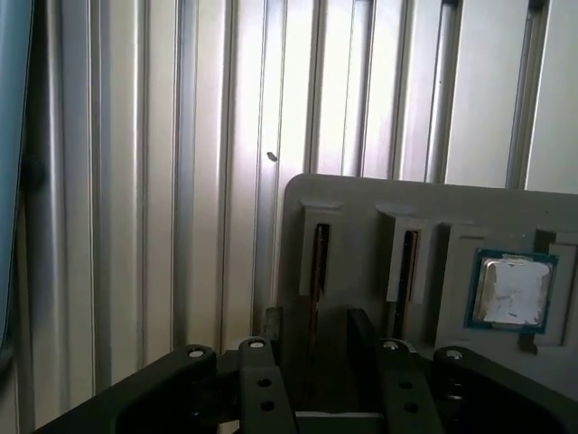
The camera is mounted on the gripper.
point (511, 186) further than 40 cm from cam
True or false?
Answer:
false
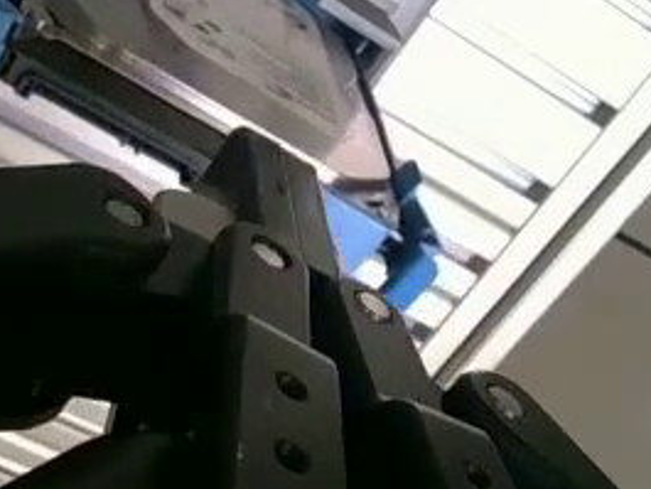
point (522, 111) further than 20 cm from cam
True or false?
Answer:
true
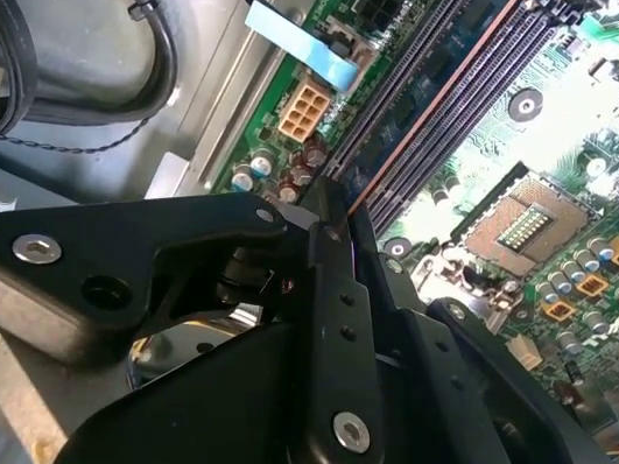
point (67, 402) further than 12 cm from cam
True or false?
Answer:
false
